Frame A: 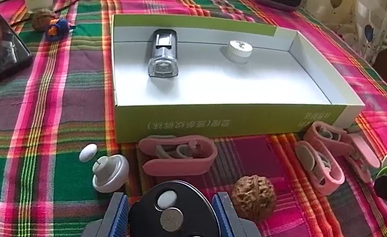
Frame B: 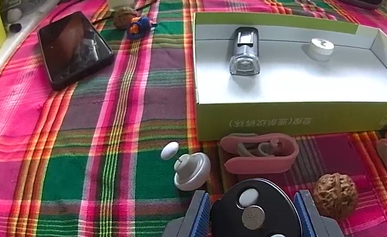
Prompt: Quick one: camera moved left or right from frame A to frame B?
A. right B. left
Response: B

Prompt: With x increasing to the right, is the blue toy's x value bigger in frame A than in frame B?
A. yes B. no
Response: B

